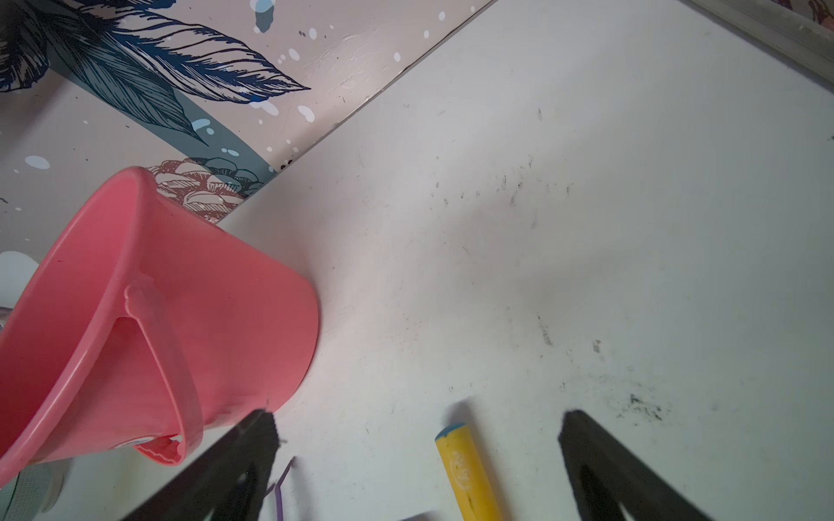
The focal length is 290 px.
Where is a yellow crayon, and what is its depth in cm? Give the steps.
Pixel: (456, 446)
Endpoints: (450, 482), (484, 470)
Apparent span = sqrt((484 - 450)^2 + (482 - 470)^2) = 36 px
Actual span: about 2.4 cm
Depth = focal length * actual span / apparent span = 290 * 2.4 / 36 = 19.3 cm
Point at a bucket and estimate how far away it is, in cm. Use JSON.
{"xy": [160, 333], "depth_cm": 16.9}
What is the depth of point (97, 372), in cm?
15.8
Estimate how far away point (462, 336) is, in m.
0.247
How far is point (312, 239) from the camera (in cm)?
38.3
